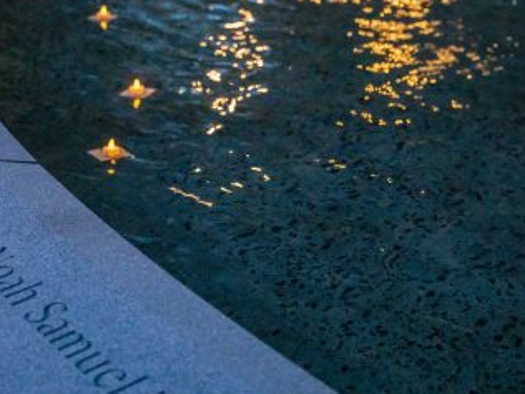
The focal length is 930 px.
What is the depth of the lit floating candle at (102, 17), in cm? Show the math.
Opposite edges: (91, 21), (107, 5)
Physical span ≈ 20.6 cm
Apparent span = √((107 − 91)² + (21 − 5)²) = 23 px
Depth = focal length × physical span ÷ apparent span = 930 × 20.6 ÷ 23 = 833.0 cm
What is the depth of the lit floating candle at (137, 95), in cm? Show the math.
Opposite edges: (152, 87), (133, 107)
Physical span ≈ 21.3 cm
Apparent span = √((152 − 133)² + (107 − 87)²) = 28 px
Depth = focal length × physical span ÷ apparent span = 930 × 21.3 ÷ 28 = 707.5 cm
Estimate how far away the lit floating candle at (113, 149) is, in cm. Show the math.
Opposite edges: (88, 151), (133, 156)
Physical span ≈ 30.1 cm
Apparent span = √((133 − 88)² + (156 − 151)²) = 45 px
Depth = focal length × physical span ÷ apparent span = 930 × 30.1 ÷ 45 = 622.1 cm
